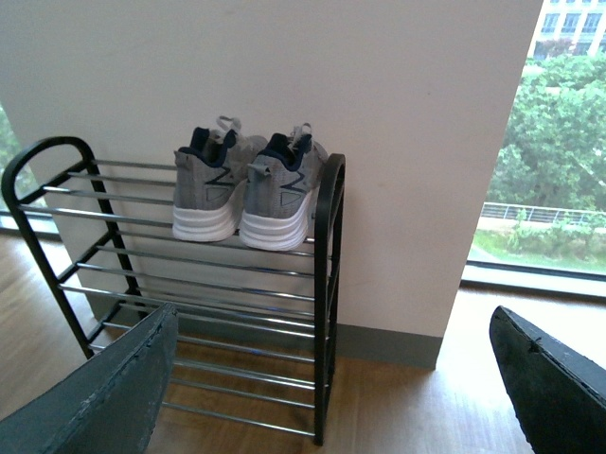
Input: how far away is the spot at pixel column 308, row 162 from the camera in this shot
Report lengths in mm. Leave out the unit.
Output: 442
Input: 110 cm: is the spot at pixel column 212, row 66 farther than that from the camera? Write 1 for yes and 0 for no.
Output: 0
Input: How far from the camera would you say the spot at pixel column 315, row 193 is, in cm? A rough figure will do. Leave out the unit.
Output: 47
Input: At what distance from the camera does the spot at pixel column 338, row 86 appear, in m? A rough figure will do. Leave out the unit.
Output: 0.53
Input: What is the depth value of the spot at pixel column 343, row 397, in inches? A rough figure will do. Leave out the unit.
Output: 33
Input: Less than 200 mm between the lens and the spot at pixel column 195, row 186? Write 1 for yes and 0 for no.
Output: 0
